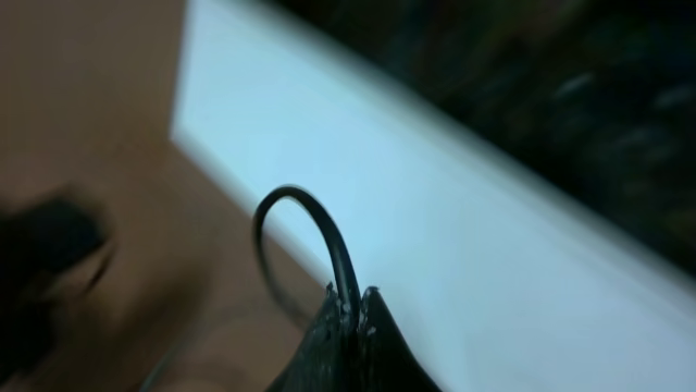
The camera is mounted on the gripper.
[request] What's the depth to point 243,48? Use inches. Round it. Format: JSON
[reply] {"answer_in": 28}
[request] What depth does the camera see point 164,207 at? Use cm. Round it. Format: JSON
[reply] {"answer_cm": 70}
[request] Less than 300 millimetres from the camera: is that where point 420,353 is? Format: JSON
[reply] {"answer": false}
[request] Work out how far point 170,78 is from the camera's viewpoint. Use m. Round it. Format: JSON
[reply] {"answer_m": 0.82}
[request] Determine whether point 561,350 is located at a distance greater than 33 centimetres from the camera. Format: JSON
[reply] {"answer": true}
